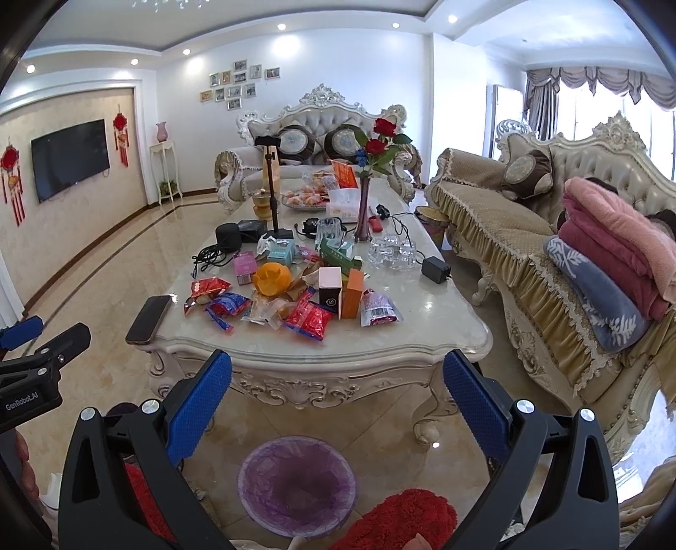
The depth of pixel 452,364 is 10.3 cm.
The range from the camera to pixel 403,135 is 66.2 cm.
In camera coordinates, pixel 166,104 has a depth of 254.6 cm.
